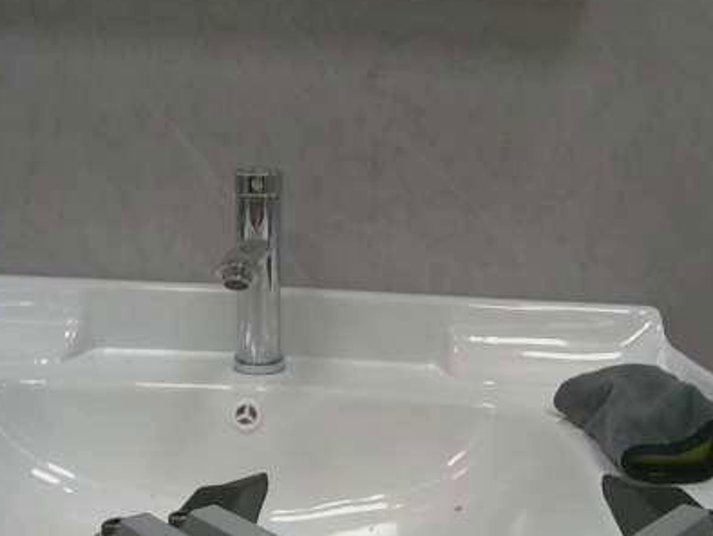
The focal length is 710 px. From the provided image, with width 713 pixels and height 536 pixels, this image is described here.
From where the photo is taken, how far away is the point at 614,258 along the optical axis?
0.73 meters

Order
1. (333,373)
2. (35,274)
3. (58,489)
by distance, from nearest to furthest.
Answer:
(58,489)
(333,373)
(35,274)

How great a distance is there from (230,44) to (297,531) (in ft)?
1.53

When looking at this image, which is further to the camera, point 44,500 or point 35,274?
point 35,274

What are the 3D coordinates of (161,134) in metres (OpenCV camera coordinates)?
(-0.194, -0.132, 0.736)

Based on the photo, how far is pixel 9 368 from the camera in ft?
2.22

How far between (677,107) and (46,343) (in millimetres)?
672

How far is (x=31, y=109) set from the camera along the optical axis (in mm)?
739

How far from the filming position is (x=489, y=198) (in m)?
0.73

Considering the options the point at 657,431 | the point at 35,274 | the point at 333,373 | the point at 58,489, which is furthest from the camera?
the point at 35,274

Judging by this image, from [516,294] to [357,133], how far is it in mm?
234

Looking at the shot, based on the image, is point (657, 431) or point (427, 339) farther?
point (427, 339)

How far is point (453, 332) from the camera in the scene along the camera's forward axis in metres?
0.71

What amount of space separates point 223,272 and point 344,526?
0.794 feet

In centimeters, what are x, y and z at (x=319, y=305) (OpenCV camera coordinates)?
(-3.7, 3.9, 72.9)

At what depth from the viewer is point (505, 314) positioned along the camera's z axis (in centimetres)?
71.8

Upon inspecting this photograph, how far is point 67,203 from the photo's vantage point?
2.461ft

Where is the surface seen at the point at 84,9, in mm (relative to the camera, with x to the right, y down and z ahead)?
(-262, -249, 723)

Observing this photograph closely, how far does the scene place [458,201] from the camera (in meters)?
0.73

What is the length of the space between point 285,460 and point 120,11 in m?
0.46

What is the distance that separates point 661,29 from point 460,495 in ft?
1.61

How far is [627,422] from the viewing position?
47.5 centimetres

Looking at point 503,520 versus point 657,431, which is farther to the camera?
point 503,520
